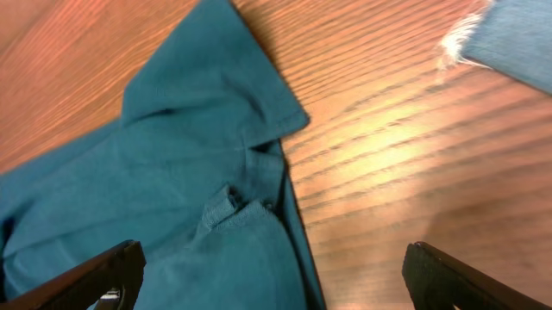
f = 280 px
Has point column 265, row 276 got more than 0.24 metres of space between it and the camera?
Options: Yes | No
No
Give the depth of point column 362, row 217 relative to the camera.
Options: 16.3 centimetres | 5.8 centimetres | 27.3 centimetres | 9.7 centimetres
16.3 centimetres
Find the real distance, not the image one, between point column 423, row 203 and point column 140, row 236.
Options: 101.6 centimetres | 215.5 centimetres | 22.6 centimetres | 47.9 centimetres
22.6 centimetres
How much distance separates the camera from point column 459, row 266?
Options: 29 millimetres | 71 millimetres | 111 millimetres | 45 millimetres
71 millimetres
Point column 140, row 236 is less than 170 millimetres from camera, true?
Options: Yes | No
No
